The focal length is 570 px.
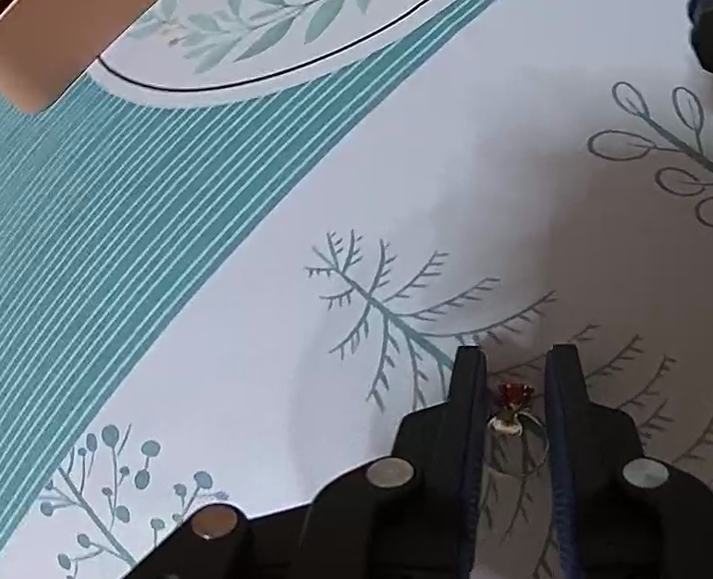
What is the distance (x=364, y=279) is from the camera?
5.67 inches

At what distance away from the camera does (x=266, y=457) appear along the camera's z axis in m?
0.138

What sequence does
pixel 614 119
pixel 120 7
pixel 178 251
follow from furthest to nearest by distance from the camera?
1. pixel 120 7
2. pixel 178 251
3. pixel 614 119

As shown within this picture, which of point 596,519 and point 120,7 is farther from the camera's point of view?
point 120,7

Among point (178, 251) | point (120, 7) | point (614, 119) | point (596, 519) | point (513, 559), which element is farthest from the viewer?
point (120, 7)

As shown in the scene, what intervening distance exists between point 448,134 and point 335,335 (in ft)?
0.203

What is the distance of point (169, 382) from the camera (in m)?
0.150

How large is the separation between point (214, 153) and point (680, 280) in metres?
0.137

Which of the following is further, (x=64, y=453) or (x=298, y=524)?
(x=64, y=453)

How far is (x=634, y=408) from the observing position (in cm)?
11.7

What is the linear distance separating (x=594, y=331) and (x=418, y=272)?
45 millimetres

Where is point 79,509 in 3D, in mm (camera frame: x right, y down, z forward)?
(-86, 66, 148)

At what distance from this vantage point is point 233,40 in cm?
18.3

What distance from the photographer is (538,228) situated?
136 millimetres

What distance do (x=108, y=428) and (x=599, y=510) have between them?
0.133 m

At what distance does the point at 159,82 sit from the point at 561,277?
0.151m

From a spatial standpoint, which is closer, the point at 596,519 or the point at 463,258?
the point at 596,519

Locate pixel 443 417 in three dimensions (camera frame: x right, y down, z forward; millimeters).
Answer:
(15, 23, 98)

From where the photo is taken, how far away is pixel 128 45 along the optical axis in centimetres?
19.9

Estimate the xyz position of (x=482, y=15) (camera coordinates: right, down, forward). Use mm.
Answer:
(36, -86, 160)

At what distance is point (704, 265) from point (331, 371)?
9.6 centimetres

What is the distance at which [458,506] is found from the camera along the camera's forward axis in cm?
7.8

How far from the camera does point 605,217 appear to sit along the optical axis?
0.132m
